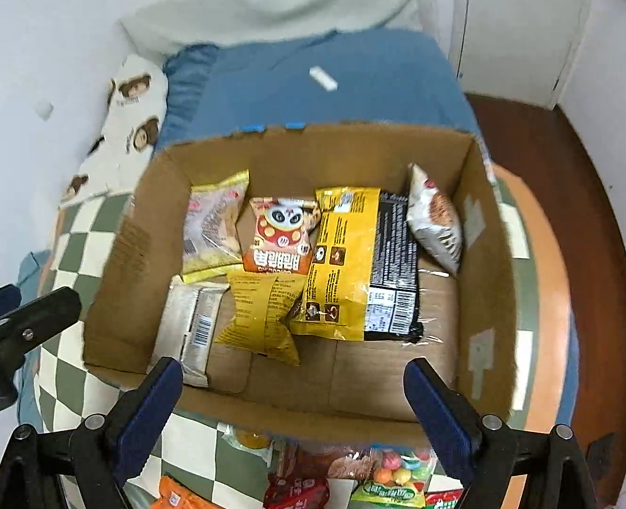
Find a white bar. Give the pixel, then the depth in centimeters. (190, 327), 26.5 centimeters
Say the depth of pixel (416, 113). Use centimeters. Digits only. 81.8
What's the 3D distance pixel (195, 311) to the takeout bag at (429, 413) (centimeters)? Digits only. Not in this picture.
Give the pixel coordinates of a bear-print pillow. (129, 114)
Does the photo show a yellow pack? Answer yes or no. Yes.
Give a pixel on the open cardboard box, and its distance along the optical axis in centimeters. (124, 251), 25.2 centimeters
